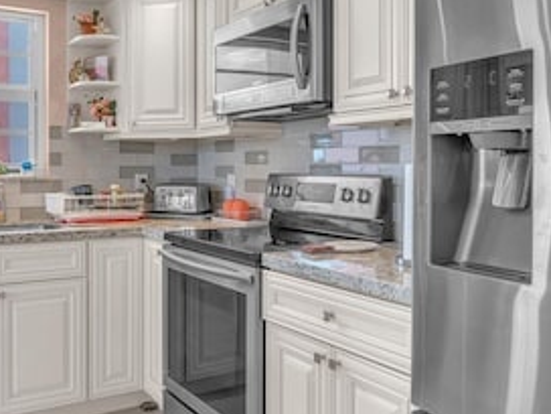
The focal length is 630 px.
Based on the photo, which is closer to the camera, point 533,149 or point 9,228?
point 533,149

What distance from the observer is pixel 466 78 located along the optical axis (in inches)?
51.7

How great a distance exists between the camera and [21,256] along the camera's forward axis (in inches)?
110

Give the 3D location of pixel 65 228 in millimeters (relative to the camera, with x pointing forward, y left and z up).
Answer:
(2993, 1032, -101)

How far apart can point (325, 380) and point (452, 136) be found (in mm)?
883

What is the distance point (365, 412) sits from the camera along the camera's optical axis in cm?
180

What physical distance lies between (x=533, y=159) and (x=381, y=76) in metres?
1.10

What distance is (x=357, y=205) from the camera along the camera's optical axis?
8.56 feet

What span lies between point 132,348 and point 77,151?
1.26 meters

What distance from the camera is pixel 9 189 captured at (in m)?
3.43

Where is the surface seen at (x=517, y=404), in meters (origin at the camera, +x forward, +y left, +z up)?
(1.25, -0.45, -0.36)

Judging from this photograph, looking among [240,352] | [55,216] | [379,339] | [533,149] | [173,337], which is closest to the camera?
[533,149]

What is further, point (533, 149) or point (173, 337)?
point (173, 337)

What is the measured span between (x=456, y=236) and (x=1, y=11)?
3054 mm

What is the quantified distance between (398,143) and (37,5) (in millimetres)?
2296

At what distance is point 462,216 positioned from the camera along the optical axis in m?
1.42

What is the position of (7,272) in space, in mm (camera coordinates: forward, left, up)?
(2758, 1220, -296)

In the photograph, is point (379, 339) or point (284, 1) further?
point (284, 1)

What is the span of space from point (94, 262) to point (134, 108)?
3.07 ft

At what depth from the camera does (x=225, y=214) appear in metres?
3.39

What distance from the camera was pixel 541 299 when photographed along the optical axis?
1.18 metres

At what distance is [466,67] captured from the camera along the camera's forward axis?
1.31 m

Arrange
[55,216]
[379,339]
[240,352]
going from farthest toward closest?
[55,216]
[240,352]
[379,339]
